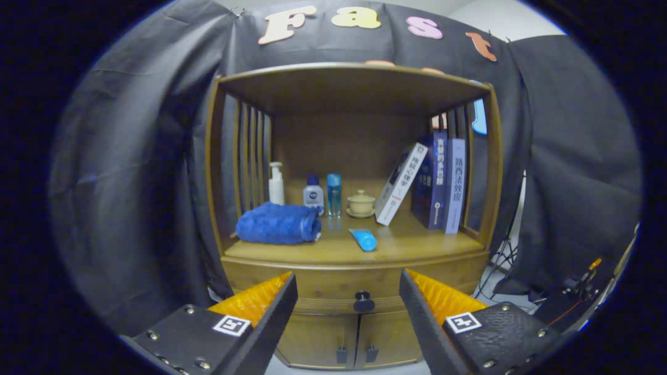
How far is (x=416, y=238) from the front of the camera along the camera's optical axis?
40.8 cm

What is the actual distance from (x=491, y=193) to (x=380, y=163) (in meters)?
0.383

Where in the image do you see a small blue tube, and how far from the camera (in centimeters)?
(363,239), 36.6 centimeters

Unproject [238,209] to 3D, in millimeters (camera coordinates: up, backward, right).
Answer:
(-54, -420, -215)

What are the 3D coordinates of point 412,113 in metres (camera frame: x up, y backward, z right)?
(0.276, -0.579, 0.247)

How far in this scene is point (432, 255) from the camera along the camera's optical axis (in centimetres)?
32.4

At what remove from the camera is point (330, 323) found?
1.056 feet

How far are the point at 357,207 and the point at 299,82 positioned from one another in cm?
40.1

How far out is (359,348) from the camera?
13.09 inches

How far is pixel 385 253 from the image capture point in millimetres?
350

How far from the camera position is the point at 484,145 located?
2.287ft

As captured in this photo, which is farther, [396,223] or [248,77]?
[396,223]

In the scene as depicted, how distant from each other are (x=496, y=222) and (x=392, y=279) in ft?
2.928

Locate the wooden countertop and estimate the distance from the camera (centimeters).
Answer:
[421, 246], 36.7 centimeters

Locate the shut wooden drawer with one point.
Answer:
(333, 282)

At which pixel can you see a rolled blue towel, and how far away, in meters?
[277, 223], 0.385 meters

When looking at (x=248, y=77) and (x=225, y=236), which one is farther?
(x=225, y=236)

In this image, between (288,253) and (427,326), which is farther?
(288,253)

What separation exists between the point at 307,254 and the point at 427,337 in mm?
309

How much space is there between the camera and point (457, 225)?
1.326 feet

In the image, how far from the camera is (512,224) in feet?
2.692
